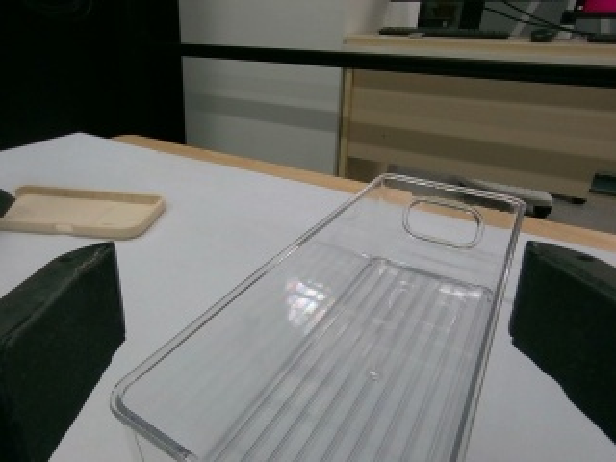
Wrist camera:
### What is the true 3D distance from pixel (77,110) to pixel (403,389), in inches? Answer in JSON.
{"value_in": 62.0}

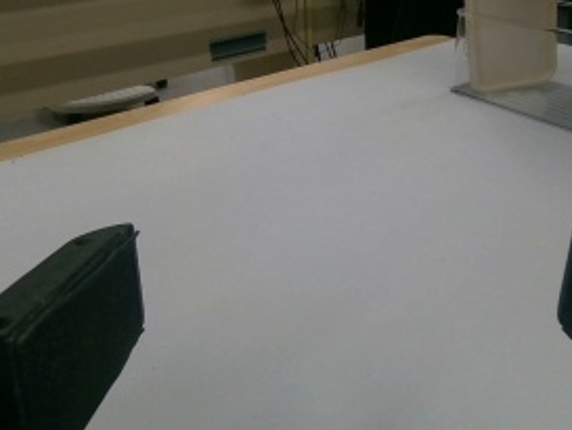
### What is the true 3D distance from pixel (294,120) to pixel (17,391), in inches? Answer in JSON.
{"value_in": 14.0}

